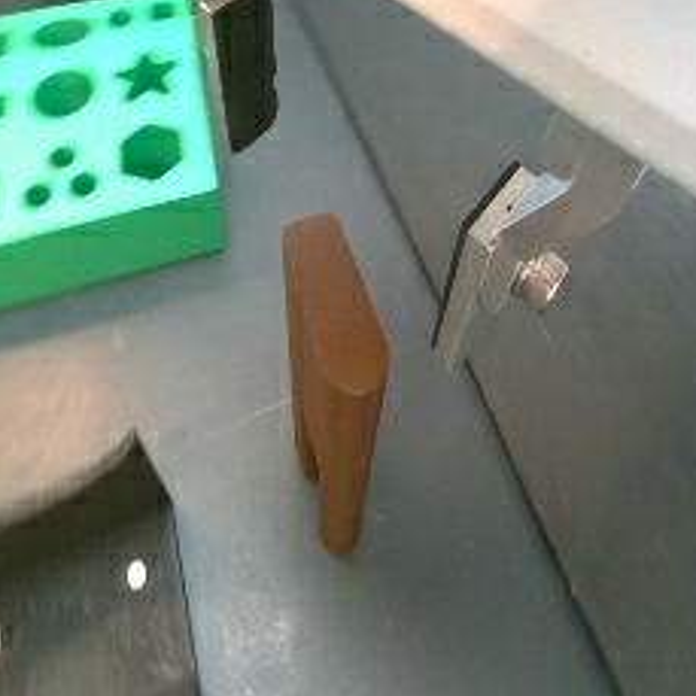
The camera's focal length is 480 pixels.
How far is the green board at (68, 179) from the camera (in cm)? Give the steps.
Real span ≈ 23.0 cm
Edge pixels: (41, 11), (85, 284)
Span in the image = sqrt((85 - 41)^2 + (284 - 11)^2) = 277 px
Distance = focal length * real span / span in the image = 480 * 23.0 / 277 = 39.9 cm
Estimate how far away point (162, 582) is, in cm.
26.4
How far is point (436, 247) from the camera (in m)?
0.36
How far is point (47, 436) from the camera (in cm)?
30.9
